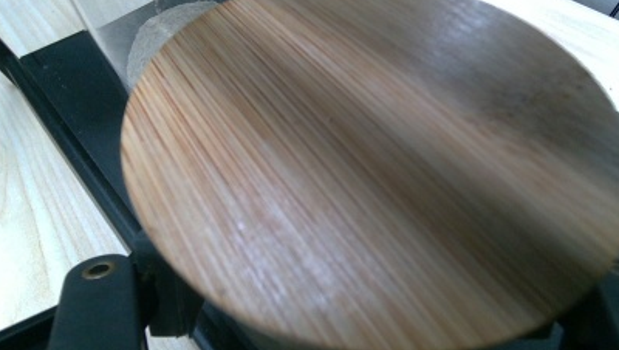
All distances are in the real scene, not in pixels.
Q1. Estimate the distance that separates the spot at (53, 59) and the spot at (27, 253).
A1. About 10.6 cm, straight-line.

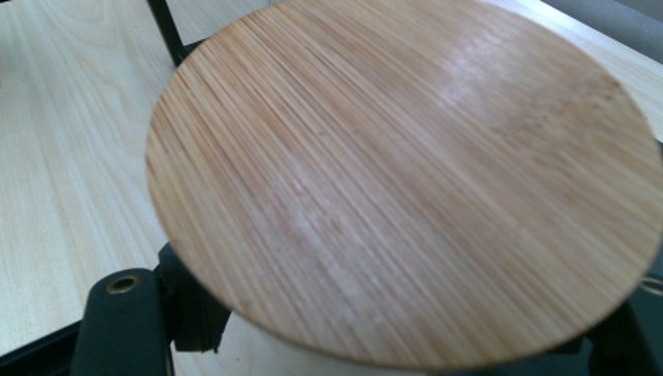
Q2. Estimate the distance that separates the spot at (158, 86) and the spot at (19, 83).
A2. About 9.7 cm, straight-line.

